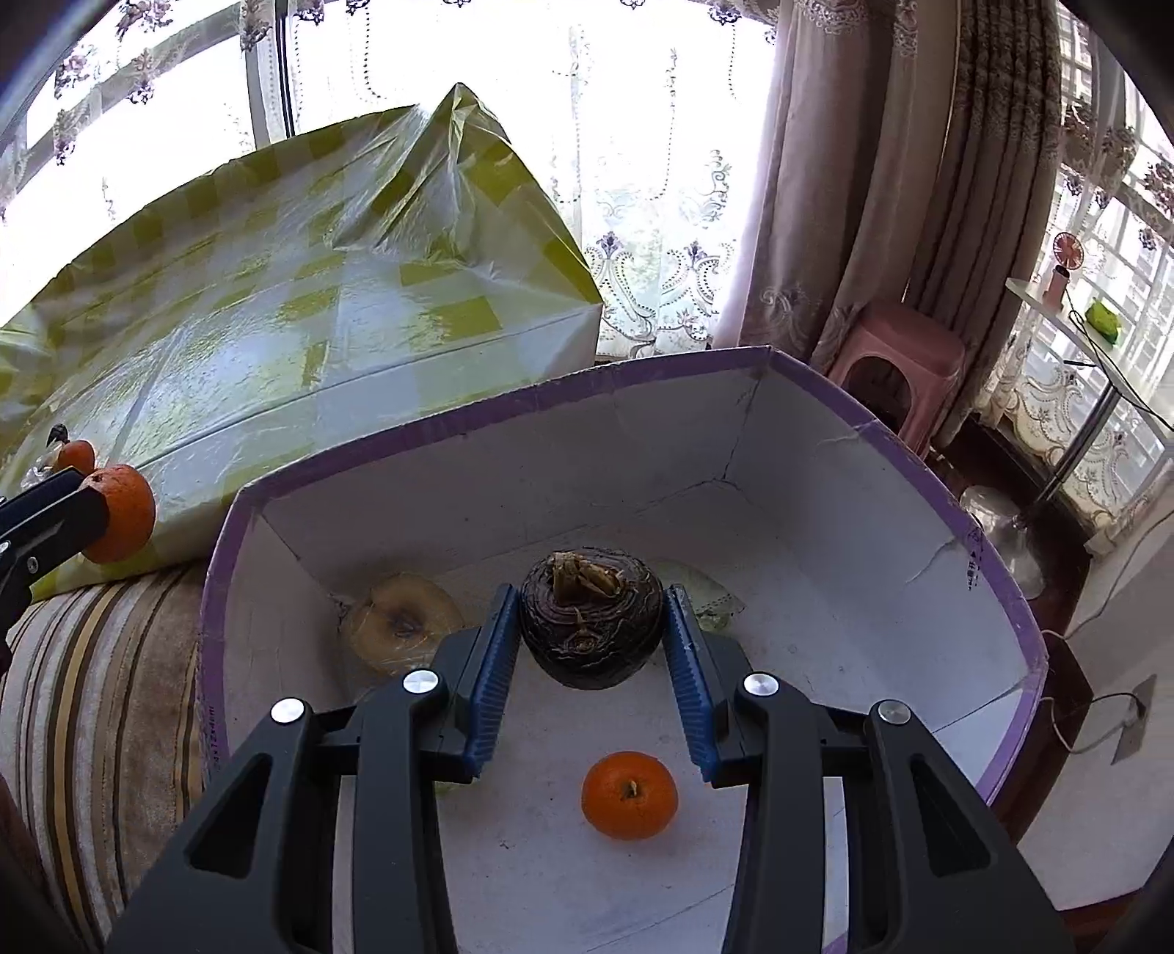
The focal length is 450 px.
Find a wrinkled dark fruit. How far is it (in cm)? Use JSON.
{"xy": [593, 630], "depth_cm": 10.5}
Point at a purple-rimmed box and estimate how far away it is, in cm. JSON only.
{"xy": [739, 468], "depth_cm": 31.0}
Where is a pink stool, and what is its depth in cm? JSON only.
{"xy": [927, 352], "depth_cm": 77.2}
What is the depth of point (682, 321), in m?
1.097
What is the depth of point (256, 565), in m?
0.163
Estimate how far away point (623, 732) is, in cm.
21.1
